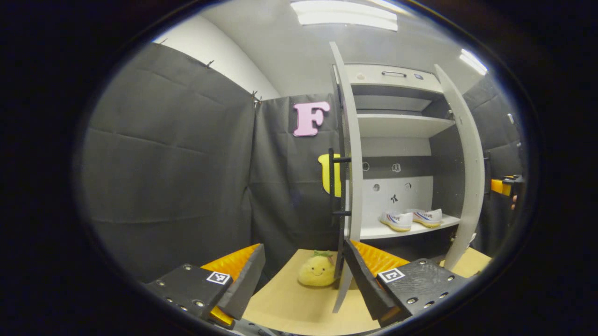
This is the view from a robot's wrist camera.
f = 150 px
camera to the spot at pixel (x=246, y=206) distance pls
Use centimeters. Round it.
Looks like 102 cm.

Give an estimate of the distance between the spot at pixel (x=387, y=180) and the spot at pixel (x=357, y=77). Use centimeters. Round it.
The distance is about 60 cm.

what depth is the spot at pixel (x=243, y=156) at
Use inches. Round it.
Estimated at 41 in.

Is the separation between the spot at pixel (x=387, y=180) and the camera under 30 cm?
nope

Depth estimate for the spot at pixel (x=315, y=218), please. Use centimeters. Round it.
It's 100 cm away.

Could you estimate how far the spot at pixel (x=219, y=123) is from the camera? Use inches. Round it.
33 in, roughly.

